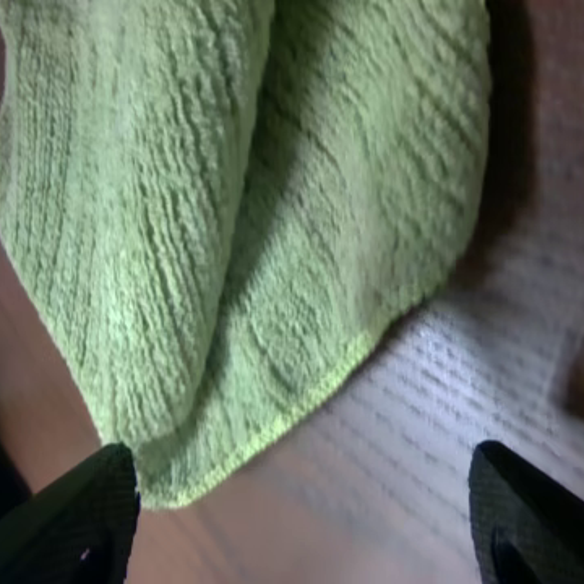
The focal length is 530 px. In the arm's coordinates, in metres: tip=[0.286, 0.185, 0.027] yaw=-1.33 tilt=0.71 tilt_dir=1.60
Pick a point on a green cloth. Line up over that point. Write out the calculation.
Green cloth: at (240, 138)
Spot straight below the gripper: (408, 398)
Offset right in the picture ~ -0.032 m
Offset up in the picture ~ 0.059 m
Picture right, in the arm's axes = (cos(yaw), sin(yaw)) = (cos(-1.33), sin(-1.33)) = (0.238, -0.971)
Picture up, in the arm's axes = (-sin(yaw), cos(yaw)) = (0.971, 0.238)
Move = offset right * picture right + offset up * picture up = -0.032 * (0.238, -0.971) + 0.059 * (0.971, 0.238) = (0.050, 0.045) m
Target = tip + move = (0.286, 0.185) + (0.050, 0.045) = (0.336, 0.230) m
Length of the move = sqrt(0.050**2 + 0.045**2) = 0.067 m
Lined up to begin with (within 0.02 m)? 0.067 >= 0.02, so no
